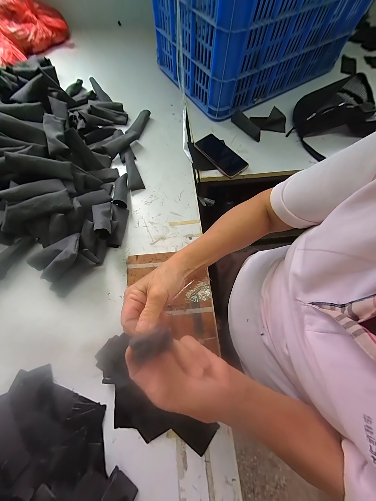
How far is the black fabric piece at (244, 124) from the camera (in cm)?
54.9
